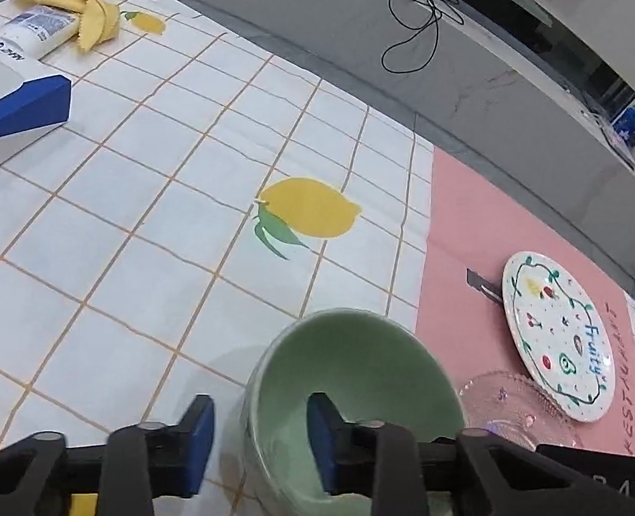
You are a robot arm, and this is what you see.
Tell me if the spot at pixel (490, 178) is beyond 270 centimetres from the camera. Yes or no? no
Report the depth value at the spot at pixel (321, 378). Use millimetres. ~191 millimetres
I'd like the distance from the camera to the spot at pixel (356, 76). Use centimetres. ~129.5 centimetres
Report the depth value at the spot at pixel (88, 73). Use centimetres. ~27.8 centimetres
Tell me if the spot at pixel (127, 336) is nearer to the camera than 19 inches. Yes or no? yes
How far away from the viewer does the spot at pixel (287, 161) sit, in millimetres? ~308 millimetres
